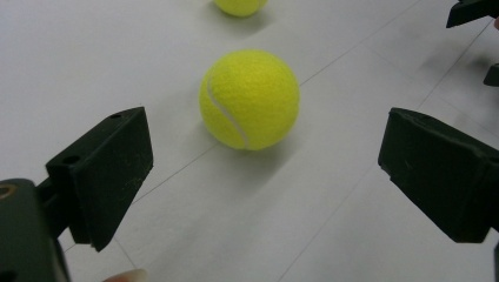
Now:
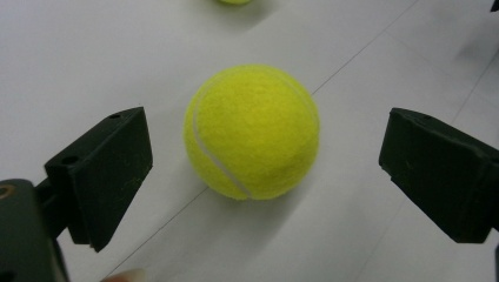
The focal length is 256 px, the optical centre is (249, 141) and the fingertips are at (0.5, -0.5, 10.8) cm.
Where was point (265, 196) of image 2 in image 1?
[257, 146]
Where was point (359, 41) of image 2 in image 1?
[340, 49]
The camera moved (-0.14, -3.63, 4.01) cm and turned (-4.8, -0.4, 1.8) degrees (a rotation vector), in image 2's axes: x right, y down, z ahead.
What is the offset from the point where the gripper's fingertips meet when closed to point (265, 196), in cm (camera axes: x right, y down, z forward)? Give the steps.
Match in image 1: (257, 146)
Lens distortion: small
Corrected for the turn = (257, 146) rotated by (4.8, 0.4, -1.8) degrees = (259, 124)
Shift in y = 124 - 196 = -72 px
Pixels from centre = 124 - 141 = -17 px
Depth = (focal length * move down - pixels from centre * move ahead) / shift = (256 * (-3.63) - (-17) * 4.01) / (-72) = (-929.28 - (-68.17)) / (-72) = -861.11 / (-72) = 12.0 cm
Right of the camera = (x - centre x) * depth / focal length = (265 - 249) * 12.0 / 256 = 0.8 cm
Down from the camera = (y - centre y) * depth / focal length = (196 - 141) * 12.0 / 256 = 2.6 cm
Offset = (right, down, depth) - fingertips = (0.8, 2.6, 12.0) - (0.5, -0.5, 10.8) = (0.3, 3.1, 1.2) cm
Between the fingers? no
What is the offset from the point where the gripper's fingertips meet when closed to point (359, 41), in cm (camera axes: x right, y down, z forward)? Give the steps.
Match in image 1: (340, 49)
Lens distortion: small
Corrected for the turn = (340, 49) rotated by (4.8, 0.4, -1.8) degrees = (342, 21)
Shift in y = 21 - 41 = -20 px
Pixels from centre = 21 - 141 = -120 px
Depth = (focal length * move down - pixels from centre * move ahead) / shift = (256 * (-3.63) - (-120) * 4.01) / (-20) = (-929.28 - (-481.2)) / (-20) = -448.08 / (-20) = 22.4 cm
Right of the camera = (x - centre x) * depth / focal length = (359 - 249) * 22.4 / 256 = 9.6 cm
Down from the camera = (y - centre y) * depth / focal length = (41 - 141) * 22.4 / 256 = -8.8 cm
Offset = (right, down, depth) - fingertips = (9.6, -8.8, 22.4) - (0.5, -0.5, 10.8) = (9.1, -8.3, 11.6) cm
Between the fingers? no
